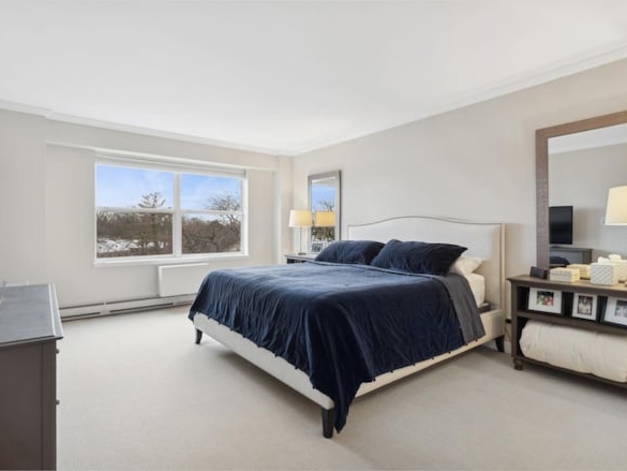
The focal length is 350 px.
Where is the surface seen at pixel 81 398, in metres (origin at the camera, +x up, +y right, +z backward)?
(-1.09, -1.54, -2.37)

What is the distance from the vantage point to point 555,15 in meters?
2.15

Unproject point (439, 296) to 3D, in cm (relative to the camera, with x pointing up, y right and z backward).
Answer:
(-46, 95, -262)

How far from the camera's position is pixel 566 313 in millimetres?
2594

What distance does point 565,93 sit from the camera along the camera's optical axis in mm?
2833

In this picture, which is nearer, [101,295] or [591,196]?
[591,196]

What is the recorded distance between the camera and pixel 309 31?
234 cm

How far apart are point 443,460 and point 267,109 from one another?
350 centimetres

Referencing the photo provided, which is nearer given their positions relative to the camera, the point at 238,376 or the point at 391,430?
the point at 391,430

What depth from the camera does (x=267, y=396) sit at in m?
2.40

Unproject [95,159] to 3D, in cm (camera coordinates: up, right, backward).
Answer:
(97, -277, -453)

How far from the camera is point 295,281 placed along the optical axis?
269cm

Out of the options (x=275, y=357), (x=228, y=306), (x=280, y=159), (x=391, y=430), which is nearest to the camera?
(x=391, y=430)

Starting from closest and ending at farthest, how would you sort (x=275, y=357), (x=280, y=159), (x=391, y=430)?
1. (x=391, y=430)
2. (x=275, y=357)
3. (x=280, y=159)

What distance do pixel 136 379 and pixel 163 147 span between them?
10.5 feet

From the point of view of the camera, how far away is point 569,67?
9.00 feet

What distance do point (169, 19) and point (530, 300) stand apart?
10.8 feet

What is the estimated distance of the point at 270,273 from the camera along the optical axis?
3139 millimetres

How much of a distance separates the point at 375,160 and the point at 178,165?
9.35 ft

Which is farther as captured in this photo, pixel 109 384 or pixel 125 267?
pixel 125 267

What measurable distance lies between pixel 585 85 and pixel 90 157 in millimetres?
5241

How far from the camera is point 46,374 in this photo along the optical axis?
1.15m

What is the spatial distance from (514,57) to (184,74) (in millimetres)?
2652
